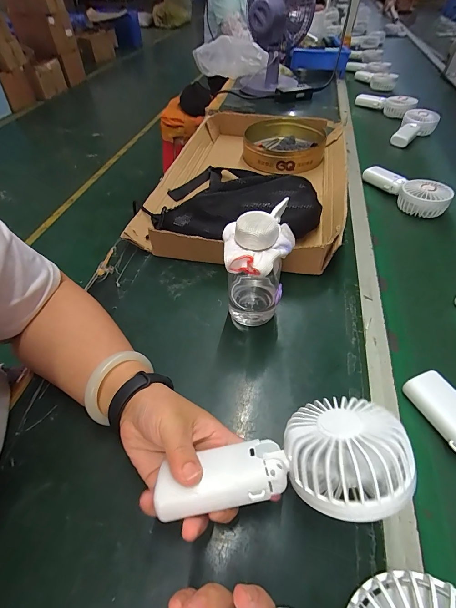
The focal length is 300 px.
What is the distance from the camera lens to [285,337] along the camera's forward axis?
386mm

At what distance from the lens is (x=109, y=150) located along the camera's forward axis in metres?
2.108

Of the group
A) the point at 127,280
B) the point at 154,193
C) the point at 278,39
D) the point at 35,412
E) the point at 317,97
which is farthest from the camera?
the point at 317,97

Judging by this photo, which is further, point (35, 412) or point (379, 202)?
point (379, 202)

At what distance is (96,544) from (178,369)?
0.176m

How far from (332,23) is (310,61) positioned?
76.5cm

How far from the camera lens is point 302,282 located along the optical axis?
45.5 cm

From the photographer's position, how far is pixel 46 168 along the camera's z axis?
2080 millimetres

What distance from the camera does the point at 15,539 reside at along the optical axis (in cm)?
25.5

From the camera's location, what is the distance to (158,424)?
24.1 cm

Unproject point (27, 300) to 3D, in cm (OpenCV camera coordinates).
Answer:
(-20.6, -0.4, 30.5)

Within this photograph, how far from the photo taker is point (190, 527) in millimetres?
204

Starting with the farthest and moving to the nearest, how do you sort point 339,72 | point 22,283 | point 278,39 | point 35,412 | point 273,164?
point 339,72
point 278,39
point 273,164
point 35,412
point 22,283

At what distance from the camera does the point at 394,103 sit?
0.889m

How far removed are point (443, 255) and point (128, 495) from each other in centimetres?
59.1

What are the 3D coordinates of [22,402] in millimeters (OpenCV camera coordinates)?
(-236, 113, 342)

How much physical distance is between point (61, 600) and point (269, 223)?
368mm

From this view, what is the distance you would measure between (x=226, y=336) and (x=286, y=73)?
3.572ft

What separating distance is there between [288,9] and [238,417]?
108.6cm

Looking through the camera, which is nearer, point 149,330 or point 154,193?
point 149,330

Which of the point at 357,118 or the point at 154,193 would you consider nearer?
the point at 154,193

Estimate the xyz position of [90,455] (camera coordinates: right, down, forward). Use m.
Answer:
(-0.140, 0.155, 0.304)

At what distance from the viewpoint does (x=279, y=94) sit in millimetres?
933
